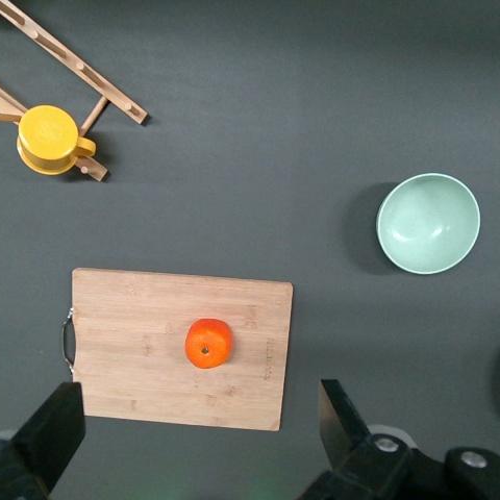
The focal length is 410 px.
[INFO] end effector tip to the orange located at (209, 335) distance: 39.5 cm
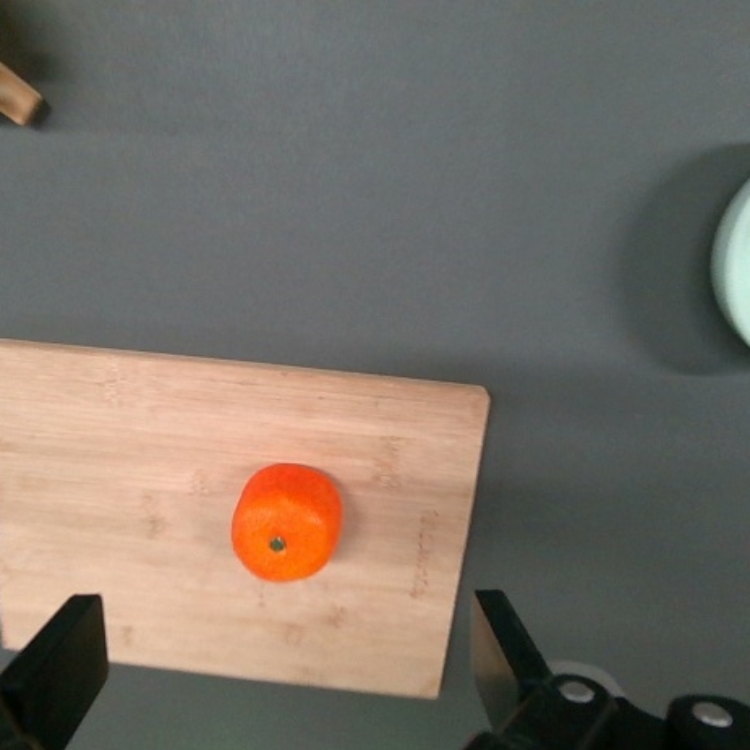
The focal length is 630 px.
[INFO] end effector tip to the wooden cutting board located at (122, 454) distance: 28.6 cm
